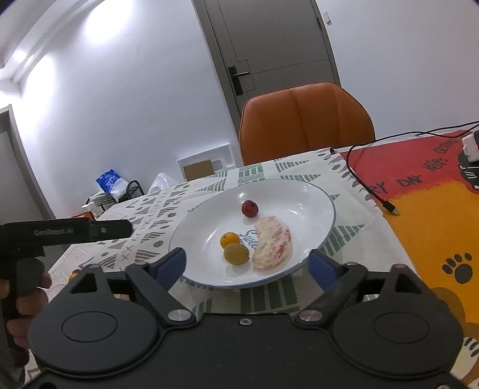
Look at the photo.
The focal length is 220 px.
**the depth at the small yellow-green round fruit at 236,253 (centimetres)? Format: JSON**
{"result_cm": 23.8}

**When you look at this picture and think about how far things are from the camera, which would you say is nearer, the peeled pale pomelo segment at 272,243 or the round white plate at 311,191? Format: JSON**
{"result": "peeled pale pomelo segment"}

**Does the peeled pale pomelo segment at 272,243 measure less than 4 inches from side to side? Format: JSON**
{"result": true}

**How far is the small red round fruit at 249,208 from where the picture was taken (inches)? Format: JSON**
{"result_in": 12.6}

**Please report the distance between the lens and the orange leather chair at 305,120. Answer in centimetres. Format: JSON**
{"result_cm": 74.0}

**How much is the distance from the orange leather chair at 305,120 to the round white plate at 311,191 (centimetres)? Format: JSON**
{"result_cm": 54.3}

